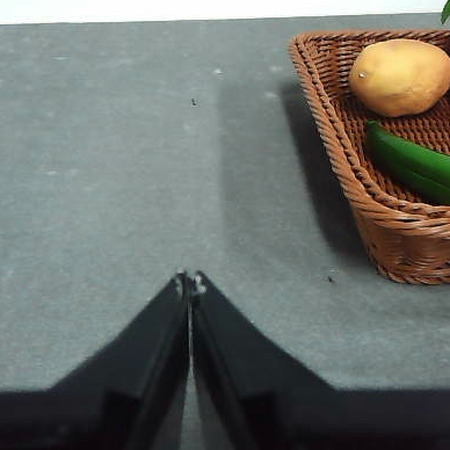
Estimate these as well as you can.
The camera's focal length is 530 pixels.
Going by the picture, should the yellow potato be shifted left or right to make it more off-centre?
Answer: Right.
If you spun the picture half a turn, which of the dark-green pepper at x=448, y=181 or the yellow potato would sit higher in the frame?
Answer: The dark-green pepper.
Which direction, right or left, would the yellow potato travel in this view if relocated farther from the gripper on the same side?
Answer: Right.
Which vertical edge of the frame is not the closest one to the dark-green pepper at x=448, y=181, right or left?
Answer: Left.
